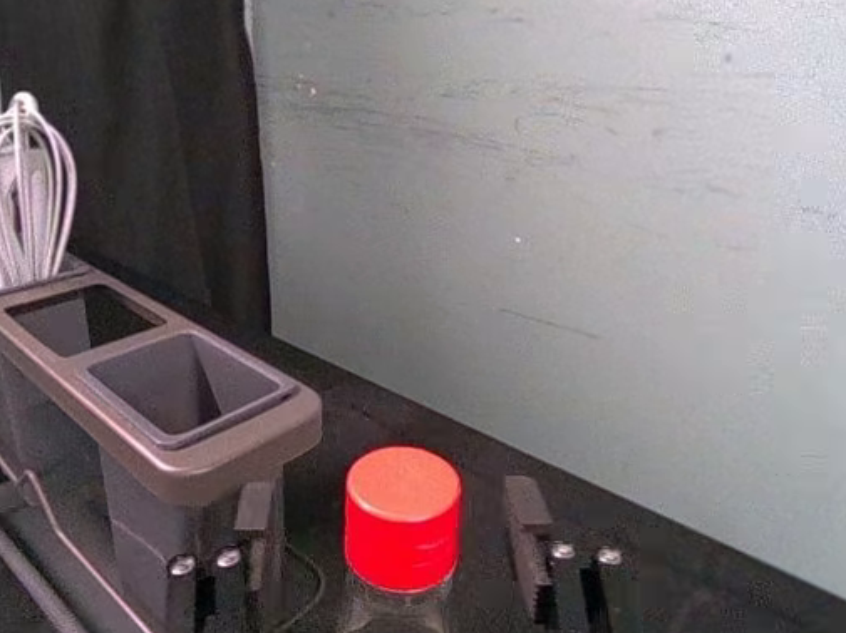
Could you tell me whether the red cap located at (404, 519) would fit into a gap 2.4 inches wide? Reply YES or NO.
YES
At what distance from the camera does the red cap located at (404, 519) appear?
0.153 meters
